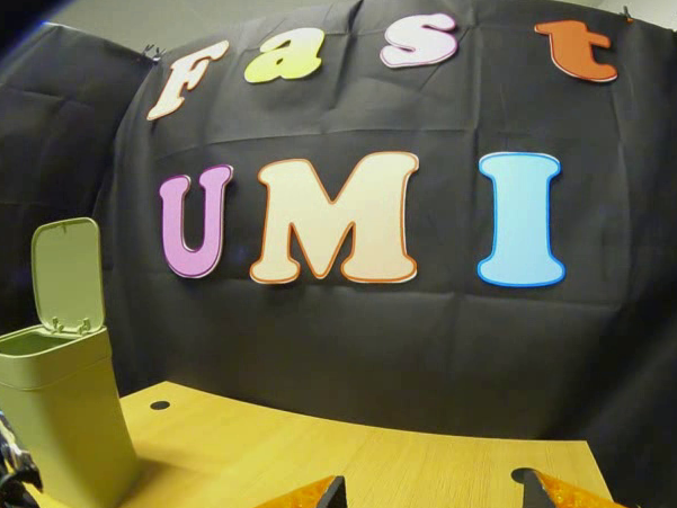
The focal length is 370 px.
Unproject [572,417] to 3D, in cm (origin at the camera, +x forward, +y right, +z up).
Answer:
(54.0, 46.7, -37.1)

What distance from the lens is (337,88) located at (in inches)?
31.48

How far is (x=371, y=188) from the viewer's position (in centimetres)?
73.1

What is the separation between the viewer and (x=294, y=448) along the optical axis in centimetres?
58.2

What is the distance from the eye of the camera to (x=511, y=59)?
663 mm

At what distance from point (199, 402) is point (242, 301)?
311 mm

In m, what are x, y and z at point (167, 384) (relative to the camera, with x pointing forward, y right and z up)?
(0.886, -0.518, -0.379)

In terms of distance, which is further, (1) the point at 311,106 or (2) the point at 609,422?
(1) the point at 311,106

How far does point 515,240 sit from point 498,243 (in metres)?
0.033

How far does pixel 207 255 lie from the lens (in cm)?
84.7

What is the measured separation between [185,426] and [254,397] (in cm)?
20.4

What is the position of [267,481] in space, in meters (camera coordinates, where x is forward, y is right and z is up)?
(0.470, -0.146, -0.401)

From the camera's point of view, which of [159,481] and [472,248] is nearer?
[159,481]

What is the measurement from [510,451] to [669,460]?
445mm

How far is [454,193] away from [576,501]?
0.653 m

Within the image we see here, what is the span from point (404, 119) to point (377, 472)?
78.7 cm

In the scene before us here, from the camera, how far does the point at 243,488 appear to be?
0.446 metres

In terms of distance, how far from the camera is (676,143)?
495 millimetres

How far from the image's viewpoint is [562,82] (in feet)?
2.011

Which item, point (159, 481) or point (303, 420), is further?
point (303, 420)

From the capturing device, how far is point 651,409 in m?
0.463
